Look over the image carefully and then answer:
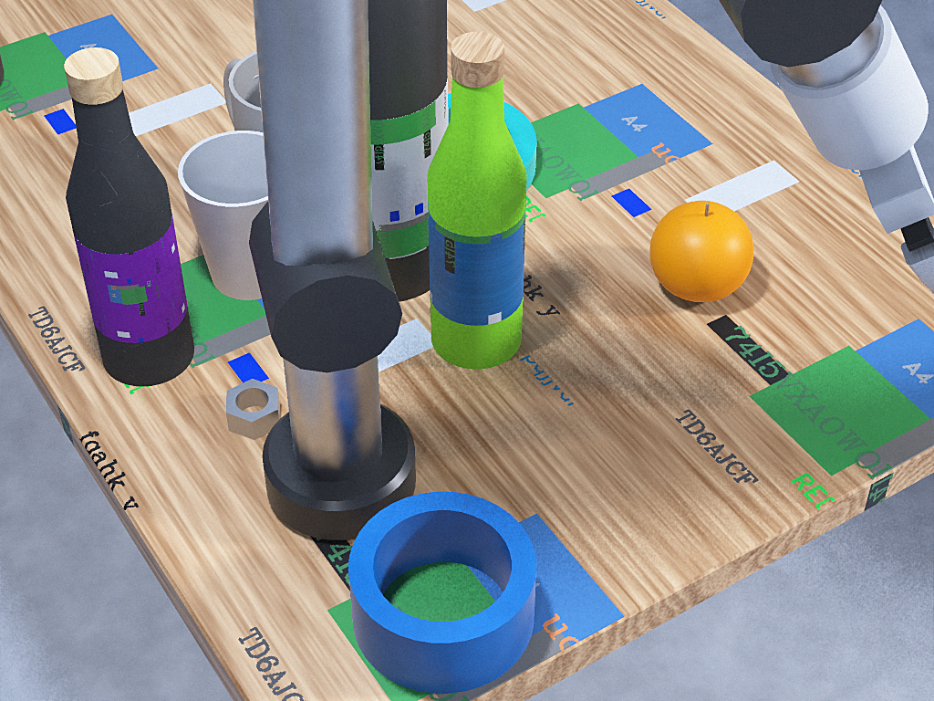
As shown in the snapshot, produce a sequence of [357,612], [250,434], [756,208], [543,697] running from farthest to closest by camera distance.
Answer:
1. [543,697]
2. [756,208]
3. [250,434]
4. [357,612]

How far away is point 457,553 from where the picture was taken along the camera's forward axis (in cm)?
97.0

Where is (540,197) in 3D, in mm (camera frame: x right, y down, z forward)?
(53, -110, 1205)

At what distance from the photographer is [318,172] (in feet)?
2.656

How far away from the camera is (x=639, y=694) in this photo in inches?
63.56

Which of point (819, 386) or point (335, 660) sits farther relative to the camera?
point (819, 386)

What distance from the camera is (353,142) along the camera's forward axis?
2.648ft

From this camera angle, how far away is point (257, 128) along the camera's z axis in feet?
3.640

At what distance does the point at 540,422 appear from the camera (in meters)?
1.054

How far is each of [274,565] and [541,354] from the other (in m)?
0.235

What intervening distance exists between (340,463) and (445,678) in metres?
0.141

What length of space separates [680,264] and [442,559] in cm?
26.1

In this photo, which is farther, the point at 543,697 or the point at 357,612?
the point at 543,697

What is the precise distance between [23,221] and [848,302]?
579 mm

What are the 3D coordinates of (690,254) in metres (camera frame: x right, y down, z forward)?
(0.145, -0.062, 1.086)

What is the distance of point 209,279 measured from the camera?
1.145 metres

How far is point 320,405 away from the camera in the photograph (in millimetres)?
929

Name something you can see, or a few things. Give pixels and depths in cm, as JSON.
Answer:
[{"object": "bottle", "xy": [124, 232], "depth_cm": 98.2}]
